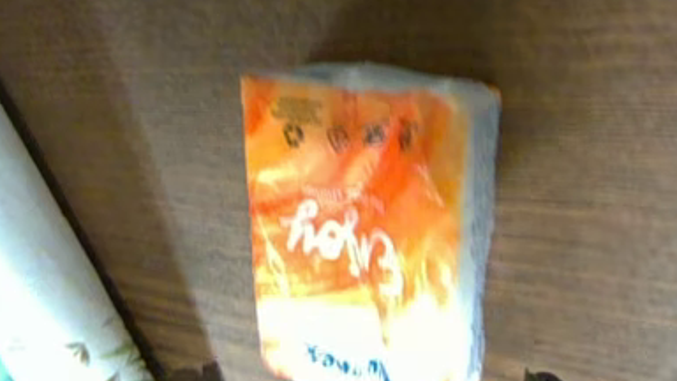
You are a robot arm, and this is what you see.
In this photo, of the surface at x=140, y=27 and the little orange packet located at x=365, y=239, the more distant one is the surface at x=140, y=27.
